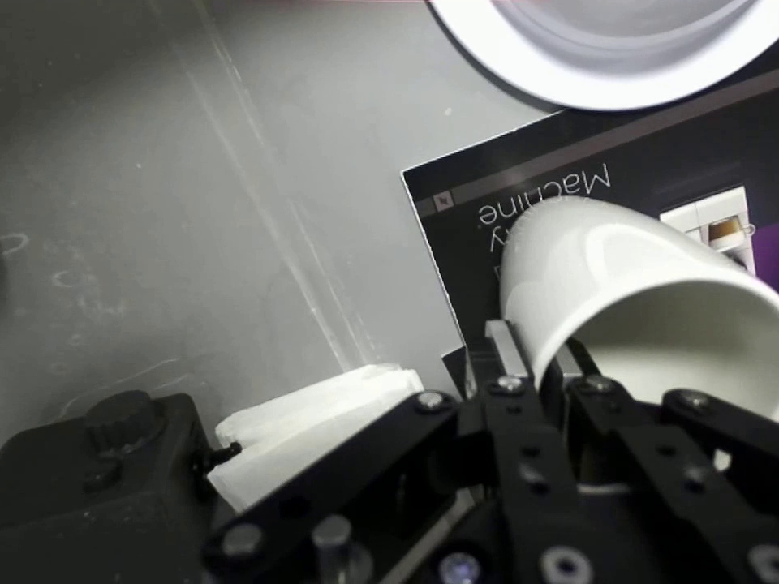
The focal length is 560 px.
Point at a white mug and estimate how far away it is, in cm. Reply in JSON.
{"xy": [591, 251], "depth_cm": 16.5}
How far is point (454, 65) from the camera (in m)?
0.211
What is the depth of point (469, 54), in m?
0.209
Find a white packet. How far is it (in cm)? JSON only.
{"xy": [323, 426], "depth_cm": 23.6}
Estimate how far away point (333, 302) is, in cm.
24.4
